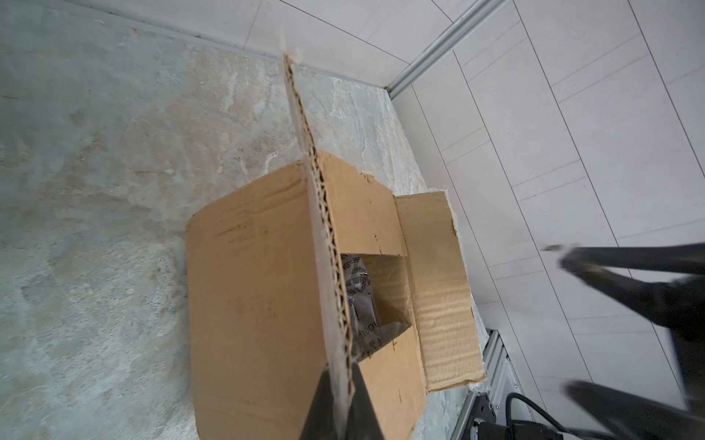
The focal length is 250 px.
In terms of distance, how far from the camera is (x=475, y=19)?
0.570 m

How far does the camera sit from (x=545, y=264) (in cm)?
61.4

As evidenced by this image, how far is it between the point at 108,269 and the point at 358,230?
0.223 m

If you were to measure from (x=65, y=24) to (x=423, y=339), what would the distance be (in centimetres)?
45.4

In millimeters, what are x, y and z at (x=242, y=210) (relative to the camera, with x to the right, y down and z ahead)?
(-66, -15, 165)

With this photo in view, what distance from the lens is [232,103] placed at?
0.347 meters

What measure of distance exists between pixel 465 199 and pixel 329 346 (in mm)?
723

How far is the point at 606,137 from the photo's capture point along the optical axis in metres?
0.500

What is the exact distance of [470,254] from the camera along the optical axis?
725 millimetres

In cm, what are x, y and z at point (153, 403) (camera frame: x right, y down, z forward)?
(-16.0, 13.5, 21.0)

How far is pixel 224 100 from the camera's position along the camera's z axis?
340mm

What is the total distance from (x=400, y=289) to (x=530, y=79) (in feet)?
2.004

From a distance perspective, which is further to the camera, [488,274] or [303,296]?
[488,274]

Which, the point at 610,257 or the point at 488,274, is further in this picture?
the point at 488,274

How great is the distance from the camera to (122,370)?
20.4 centimetres

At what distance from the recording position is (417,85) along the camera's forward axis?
0.702 meters

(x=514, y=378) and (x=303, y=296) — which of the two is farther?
(x=514, y=378)
